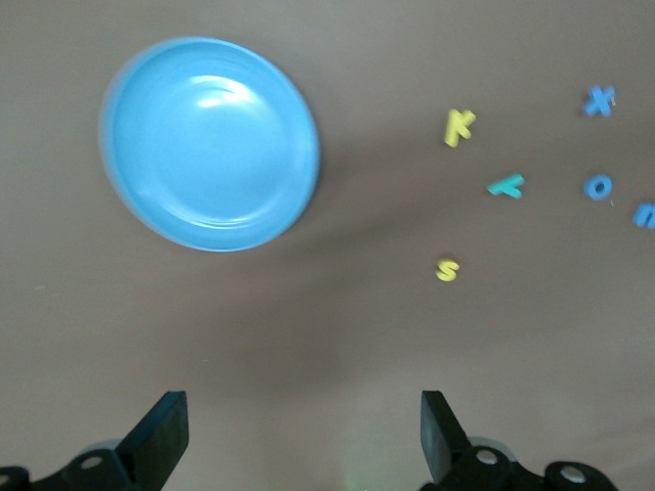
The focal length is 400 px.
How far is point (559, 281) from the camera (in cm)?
46.6
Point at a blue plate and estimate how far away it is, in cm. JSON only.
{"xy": [210, 138], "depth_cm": 38.7}
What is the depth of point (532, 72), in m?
0.38
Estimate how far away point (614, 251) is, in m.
0.45
